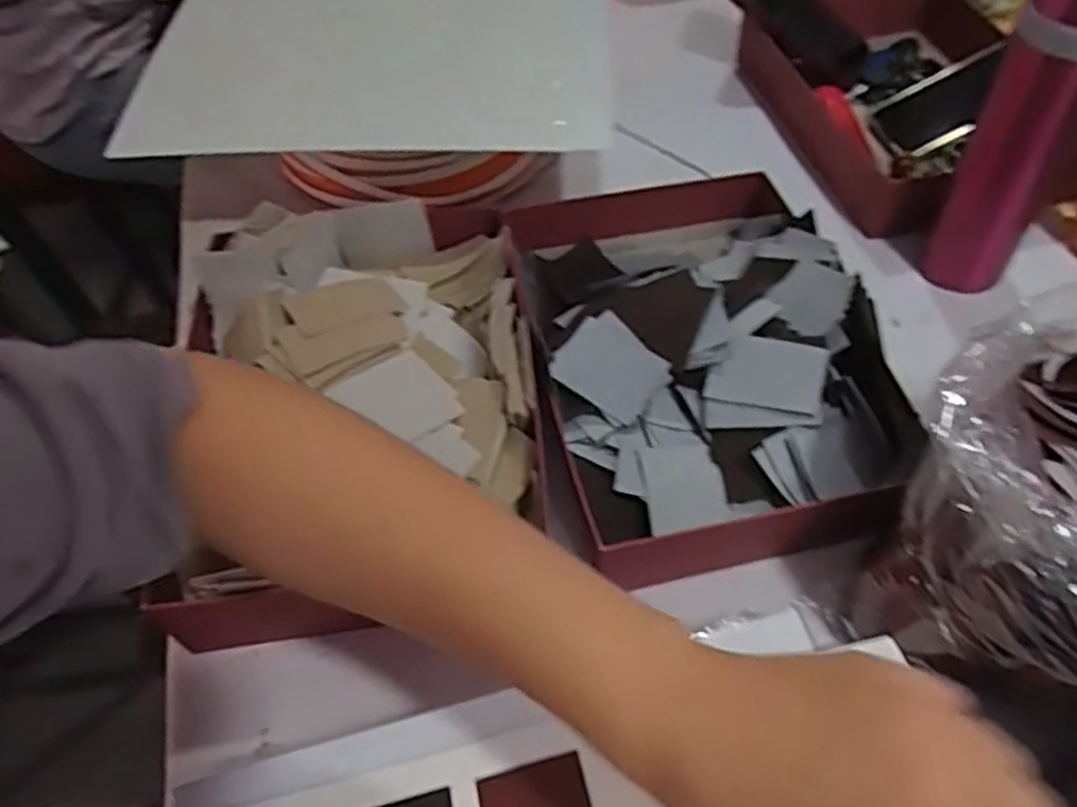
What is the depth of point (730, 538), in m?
0.49
